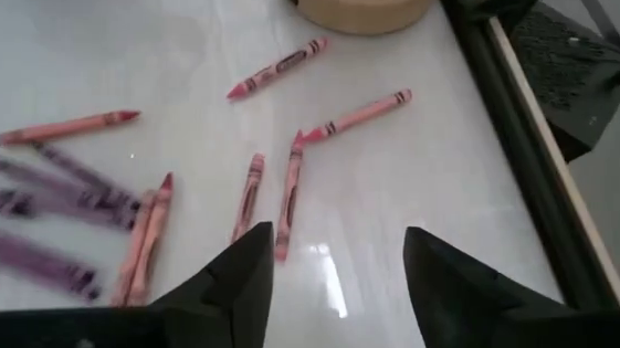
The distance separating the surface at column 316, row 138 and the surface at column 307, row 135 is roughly 0.7 centimetres.
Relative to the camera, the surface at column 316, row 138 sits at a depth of 26.4 centimetres.
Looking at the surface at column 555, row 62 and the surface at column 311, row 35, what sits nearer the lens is the surface at column 311, row 35.
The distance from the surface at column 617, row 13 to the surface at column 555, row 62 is 137.2 centimetres.
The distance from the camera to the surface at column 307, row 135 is 26.4 centimetres.
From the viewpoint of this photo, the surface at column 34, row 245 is 22.3 centimetres away.
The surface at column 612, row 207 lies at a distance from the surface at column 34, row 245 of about 154.4 centimetres.
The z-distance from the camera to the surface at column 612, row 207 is 119.8 centimetres.
